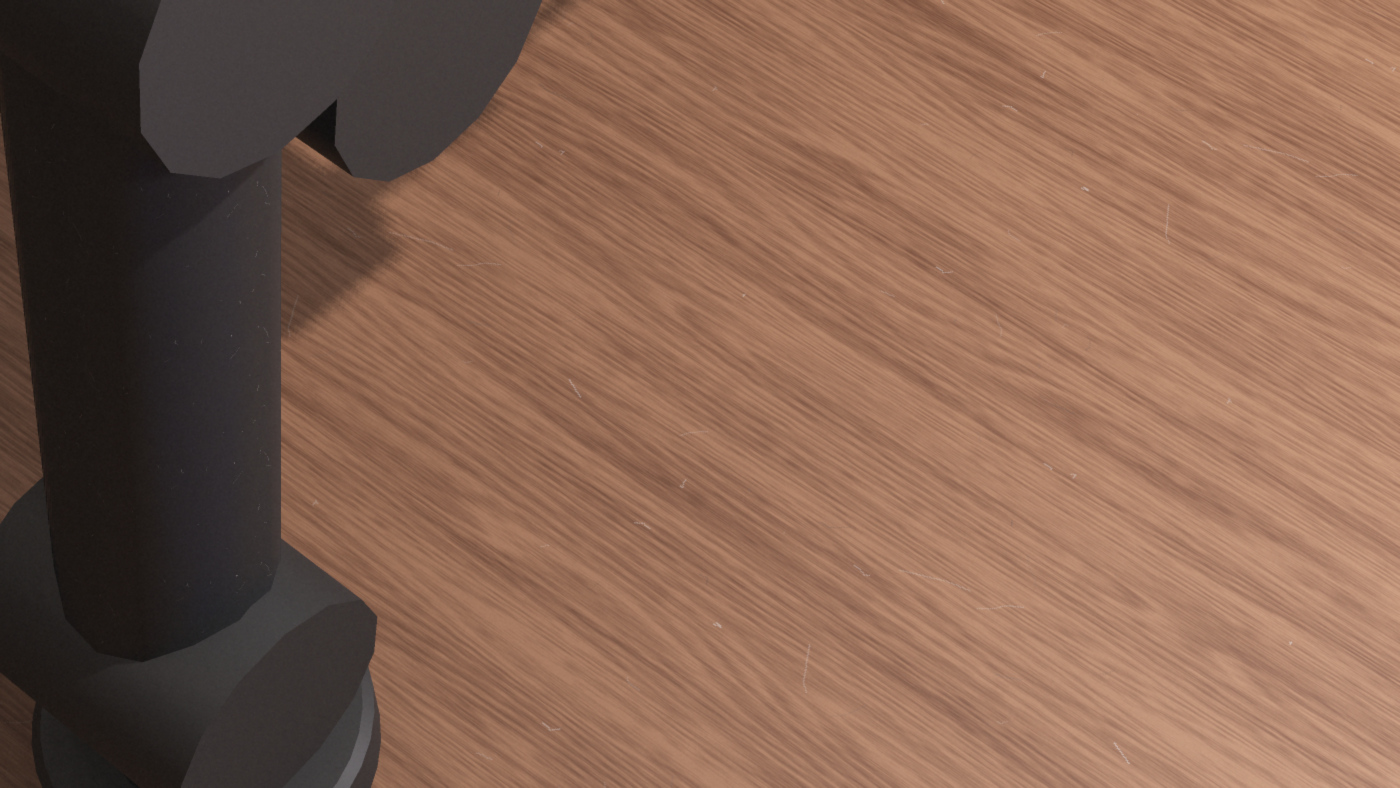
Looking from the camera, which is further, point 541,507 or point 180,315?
point 541,507

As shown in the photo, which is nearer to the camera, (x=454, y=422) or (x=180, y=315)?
(x=180, y=315)

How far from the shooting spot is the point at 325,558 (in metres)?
1.01

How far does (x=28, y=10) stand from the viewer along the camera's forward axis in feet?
1.95

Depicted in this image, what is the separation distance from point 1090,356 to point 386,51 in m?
0.43

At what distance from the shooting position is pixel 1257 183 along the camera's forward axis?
1113mm

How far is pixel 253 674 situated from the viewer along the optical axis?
0.82 metres

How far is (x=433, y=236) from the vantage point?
1.09 meters

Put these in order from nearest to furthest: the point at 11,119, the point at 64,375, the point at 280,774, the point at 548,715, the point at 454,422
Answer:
the point at 11,119 → the point at 64,375 → the point at 280,774 → the point at 548,715 → the point at 454,422

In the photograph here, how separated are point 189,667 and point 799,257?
37.3 centimetres

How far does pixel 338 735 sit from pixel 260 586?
121 millimetres

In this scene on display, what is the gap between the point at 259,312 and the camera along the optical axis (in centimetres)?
72.3

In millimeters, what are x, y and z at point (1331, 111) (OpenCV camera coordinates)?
(287, -128, 1135)

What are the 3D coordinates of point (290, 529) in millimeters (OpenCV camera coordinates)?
(-166, 55, 1014)

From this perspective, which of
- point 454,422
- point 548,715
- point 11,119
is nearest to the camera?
point 11,119

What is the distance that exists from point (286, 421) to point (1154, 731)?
0.38 meters

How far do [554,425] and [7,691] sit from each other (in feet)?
0.80

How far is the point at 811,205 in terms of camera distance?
3.618ft

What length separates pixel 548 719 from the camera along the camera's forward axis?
972mm

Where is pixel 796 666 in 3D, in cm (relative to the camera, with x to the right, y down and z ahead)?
(3.8, 10.8, 98.6)

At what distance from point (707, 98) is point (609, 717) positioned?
30.8 cm

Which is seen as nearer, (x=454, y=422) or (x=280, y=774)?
(x=280, y=774)

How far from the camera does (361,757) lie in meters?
0.93
